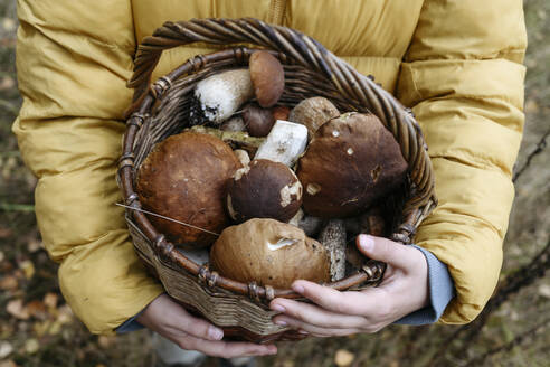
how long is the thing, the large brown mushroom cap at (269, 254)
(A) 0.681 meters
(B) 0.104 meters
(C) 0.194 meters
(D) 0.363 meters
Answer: B
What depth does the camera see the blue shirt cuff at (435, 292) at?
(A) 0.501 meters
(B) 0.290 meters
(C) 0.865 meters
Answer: A
